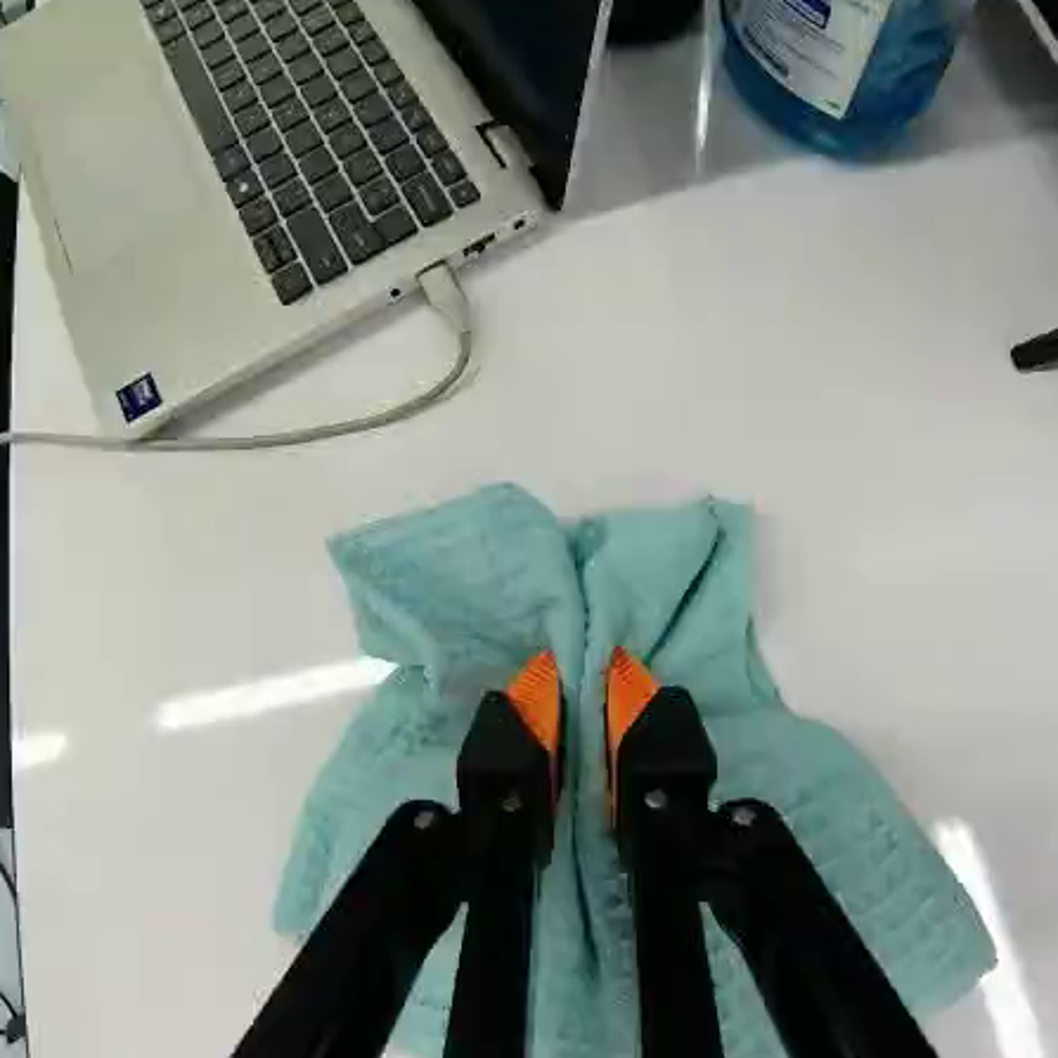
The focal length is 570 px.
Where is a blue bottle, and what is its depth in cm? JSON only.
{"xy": [836, 65], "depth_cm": 21.9}
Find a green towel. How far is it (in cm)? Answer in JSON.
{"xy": [469, 585], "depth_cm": 20.2}
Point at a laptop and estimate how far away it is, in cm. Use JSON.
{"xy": [254, 159], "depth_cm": 27.2}
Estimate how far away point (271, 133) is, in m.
0.27
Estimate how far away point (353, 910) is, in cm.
10.4
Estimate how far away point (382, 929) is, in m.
0.10
